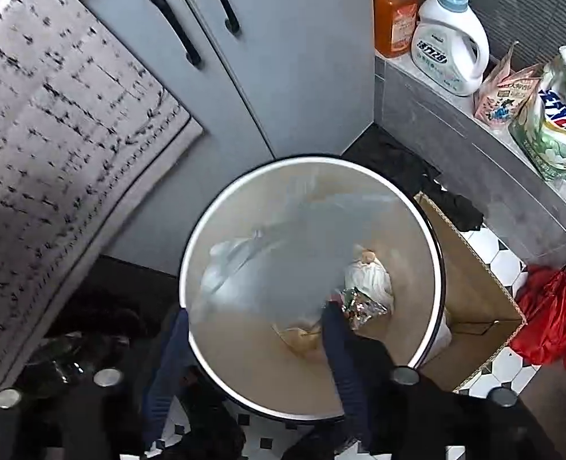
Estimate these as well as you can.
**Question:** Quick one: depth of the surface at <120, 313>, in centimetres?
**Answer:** Close to 64.6 centimetres.

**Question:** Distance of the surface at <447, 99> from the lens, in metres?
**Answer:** The surface at <447, 99> sits about 0.657 metres away.

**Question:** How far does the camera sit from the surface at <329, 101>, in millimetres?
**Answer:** It's about 700 millimetres away.

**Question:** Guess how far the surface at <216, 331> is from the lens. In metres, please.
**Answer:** Somewhere near 0.356 metres.

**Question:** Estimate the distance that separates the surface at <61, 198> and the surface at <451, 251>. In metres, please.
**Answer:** About 0.603 metres, straight-line.

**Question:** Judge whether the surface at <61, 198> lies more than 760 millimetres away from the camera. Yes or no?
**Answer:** no

